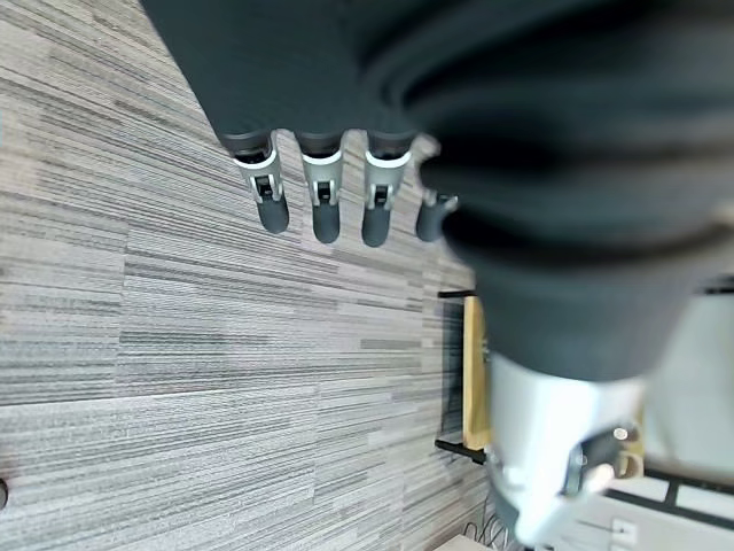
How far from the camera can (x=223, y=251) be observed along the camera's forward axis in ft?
2.42

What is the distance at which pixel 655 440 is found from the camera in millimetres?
1113

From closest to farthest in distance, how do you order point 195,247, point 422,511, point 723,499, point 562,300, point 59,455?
point 562,300 → point 59,455 → point 195,247 → point 723,499 → point 422,511

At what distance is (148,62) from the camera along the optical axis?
0.63 m

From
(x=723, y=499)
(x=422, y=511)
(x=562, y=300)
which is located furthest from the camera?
(x=422, y=511)

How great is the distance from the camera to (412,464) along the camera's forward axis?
1.27 metres

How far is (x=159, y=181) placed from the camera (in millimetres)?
644

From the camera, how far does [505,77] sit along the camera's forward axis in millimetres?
51

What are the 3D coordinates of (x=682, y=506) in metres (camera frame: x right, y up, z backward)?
(0.949, -0.636, -1.062)

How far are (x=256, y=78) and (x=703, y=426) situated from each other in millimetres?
1460

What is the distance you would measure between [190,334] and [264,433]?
28.9 centimetres

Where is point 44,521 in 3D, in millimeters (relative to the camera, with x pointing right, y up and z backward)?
(-487, -333, -520)

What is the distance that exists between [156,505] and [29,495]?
19.5cm

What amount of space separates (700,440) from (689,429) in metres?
0.04

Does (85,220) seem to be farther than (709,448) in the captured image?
No

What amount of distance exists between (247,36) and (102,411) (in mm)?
703

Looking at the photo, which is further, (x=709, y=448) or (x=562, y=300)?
(x=709, y=448)

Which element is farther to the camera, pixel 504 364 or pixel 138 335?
pixel 138 335

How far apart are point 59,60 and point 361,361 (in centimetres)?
88.9

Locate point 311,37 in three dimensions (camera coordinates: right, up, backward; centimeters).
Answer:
(-1.1, 4.8, -6.5)

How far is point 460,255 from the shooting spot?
77 millimetres

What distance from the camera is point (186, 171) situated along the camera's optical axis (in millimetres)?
680

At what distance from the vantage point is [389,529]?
45.74 inches
